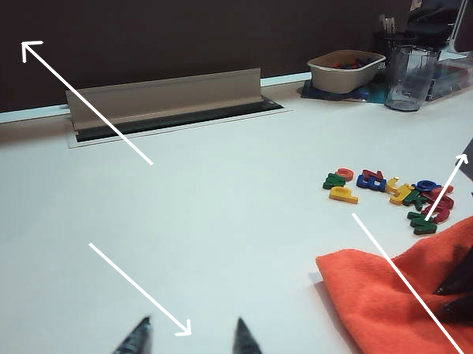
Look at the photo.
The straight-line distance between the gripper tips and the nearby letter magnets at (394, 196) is 37.9 cm.
